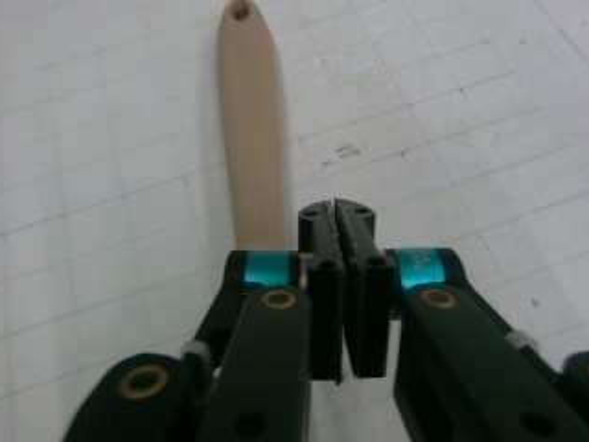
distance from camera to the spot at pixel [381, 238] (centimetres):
14.0
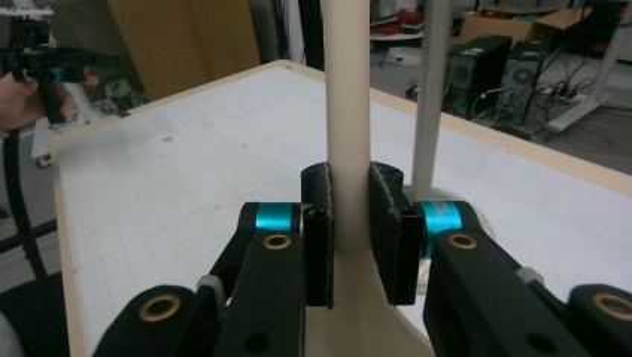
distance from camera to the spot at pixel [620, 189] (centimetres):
34.3
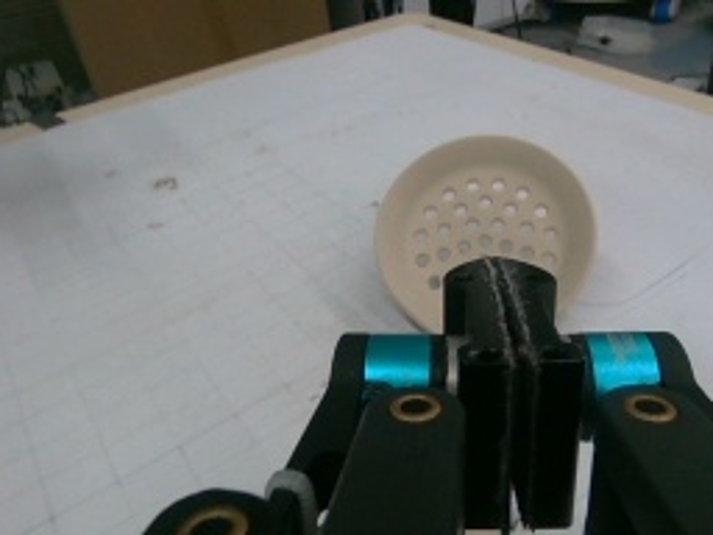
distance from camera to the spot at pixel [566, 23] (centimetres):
255.1
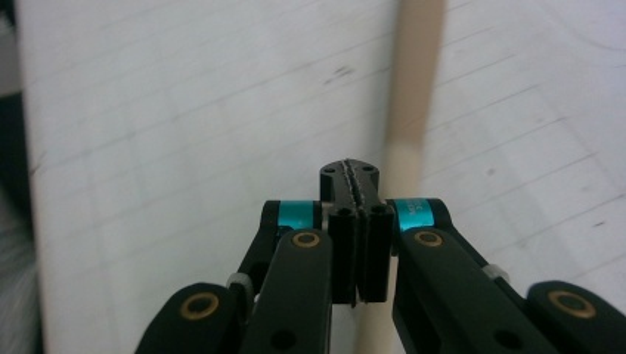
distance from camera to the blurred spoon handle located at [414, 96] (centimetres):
15.2
